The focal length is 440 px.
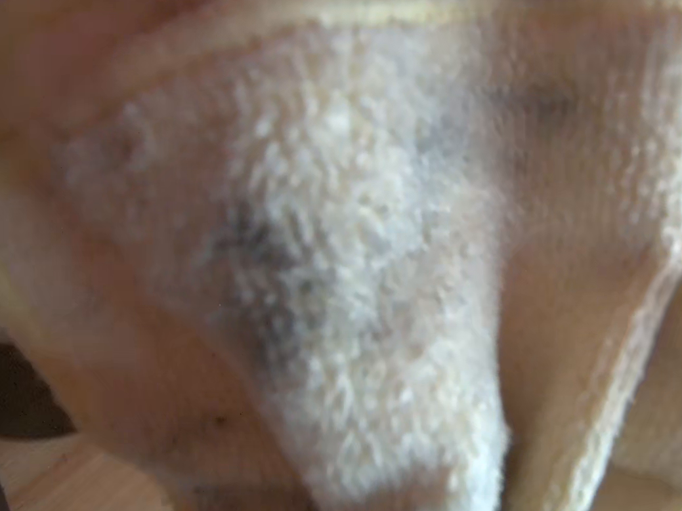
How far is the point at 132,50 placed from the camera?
6.0cm

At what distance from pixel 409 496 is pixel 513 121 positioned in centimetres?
5.3

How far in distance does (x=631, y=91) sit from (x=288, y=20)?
1.73 inches

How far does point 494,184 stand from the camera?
6.0cm

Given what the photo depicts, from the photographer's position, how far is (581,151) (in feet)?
0.184

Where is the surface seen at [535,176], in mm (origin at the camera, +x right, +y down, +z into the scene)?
(29, -11, 60)

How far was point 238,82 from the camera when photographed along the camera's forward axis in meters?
0.054

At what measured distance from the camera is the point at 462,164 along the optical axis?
0.193 ft

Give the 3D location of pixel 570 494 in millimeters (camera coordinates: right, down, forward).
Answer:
(37, 36, 66)

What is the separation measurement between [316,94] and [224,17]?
0.014 m

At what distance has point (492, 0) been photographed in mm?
54

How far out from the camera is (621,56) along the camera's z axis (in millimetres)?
50

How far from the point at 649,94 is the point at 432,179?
31 mm

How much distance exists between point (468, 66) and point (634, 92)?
0.073ft

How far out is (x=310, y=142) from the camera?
53 mm

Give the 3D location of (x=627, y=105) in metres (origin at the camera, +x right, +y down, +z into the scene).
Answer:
(0.038, -0.019, 0.052)

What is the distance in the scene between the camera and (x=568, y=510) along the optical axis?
66 mm
